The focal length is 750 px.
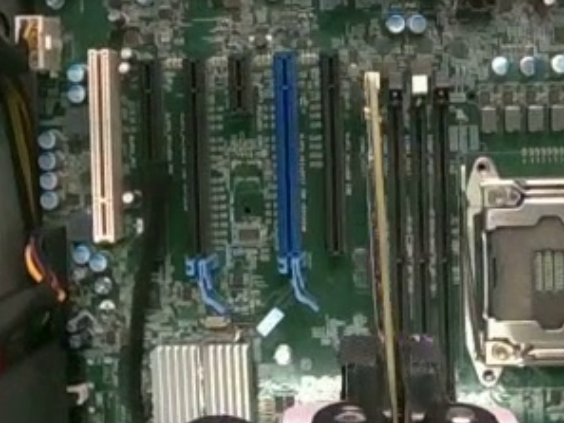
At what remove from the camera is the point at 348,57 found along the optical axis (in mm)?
333

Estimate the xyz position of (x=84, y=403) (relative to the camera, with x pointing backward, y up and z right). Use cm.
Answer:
(-36.5, -8.8, -9.1)

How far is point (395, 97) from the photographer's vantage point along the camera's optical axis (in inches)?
12.85

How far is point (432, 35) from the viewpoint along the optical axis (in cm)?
32.8

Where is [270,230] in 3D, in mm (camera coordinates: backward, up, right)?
(-347, -8, -5)

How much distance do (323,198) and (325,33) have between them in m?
0.075

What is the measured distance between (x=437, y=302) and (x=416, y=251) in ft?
0.083

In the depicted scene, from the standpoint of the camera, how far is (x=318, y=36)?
334 mm

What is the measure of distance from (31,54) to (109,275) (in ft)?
0.350

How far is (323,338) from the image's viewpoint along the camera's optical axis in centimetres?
35.0

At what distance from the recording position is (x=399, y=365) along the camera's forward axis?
144mm

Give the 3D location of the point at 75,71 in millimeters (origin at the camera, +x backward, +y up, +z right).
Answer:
(-340, 64, -93)

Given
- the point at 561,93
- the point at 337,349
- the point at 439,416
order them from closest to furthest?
the point at 439,416 → the point at 561,93 → the point at 337,349

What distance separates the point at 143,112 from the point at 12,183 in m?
0.067

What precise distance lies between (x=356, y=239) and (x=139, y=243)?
9.9 cm

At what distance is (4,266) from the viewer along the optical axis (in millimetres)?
340

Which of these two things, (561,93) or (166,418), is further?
(166,418)

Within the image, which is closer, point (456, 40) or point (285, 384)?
point (456, 40)

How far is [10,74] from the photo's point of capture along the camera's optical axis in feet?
1.053

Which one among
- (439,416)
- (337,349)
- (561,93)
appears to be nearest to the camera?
(439,416)

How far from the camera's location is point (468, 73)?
0.328 metres
